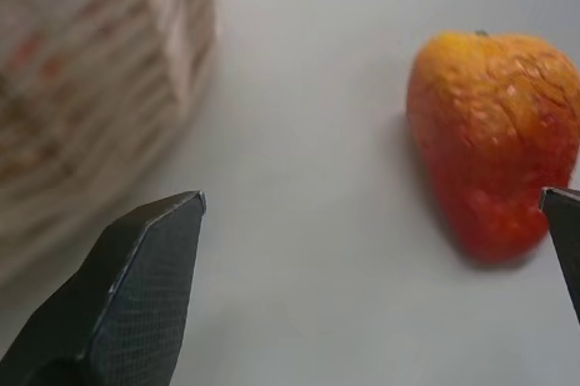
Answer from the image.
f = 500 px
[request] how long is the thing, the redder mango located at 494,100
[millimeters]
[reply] Best guess, 71 mm.
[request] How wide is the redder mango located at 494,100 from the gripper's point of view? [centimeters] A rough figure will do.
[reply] The redder mango located at 494,100: about 5 cm.
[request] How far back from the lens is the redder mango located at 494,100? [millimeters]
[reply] It's roughly 142 mm from the lens.
